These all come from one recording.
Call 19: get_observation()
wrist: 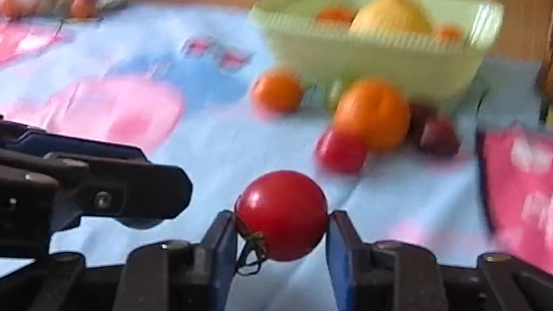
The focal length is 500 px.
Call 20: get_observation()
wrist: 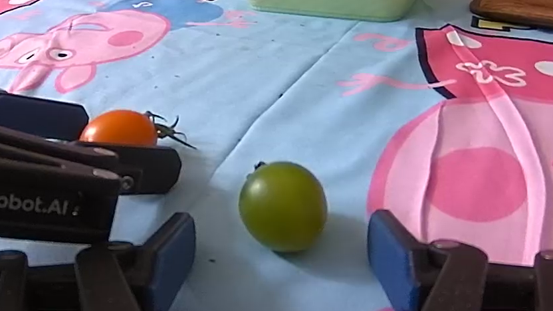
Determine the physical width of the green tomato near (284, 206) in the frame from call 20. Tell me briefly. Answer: Around 1.2 in, I'd say.
